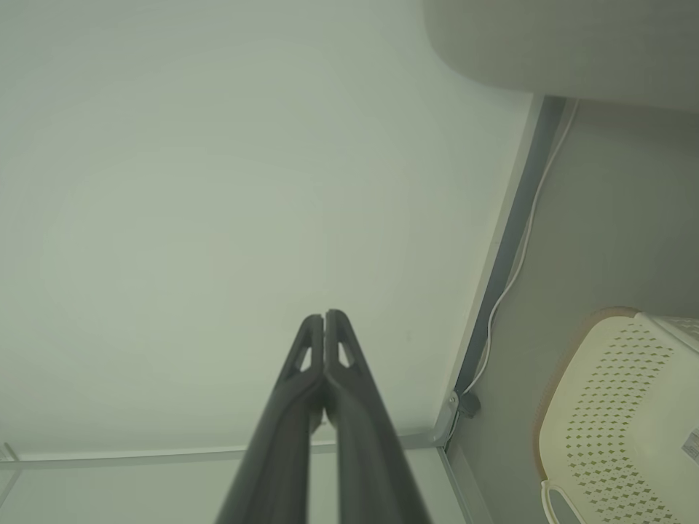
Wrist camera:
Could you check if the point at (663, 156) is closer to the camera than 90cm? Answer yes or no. Yes.
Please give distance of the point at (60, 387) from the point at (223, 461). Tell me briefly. My estimate is 46cm.
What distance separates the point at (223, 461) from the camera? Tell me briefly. About 94cm from the camera.
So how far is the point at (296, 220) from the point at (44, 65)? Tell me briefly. Looks like 46cm.
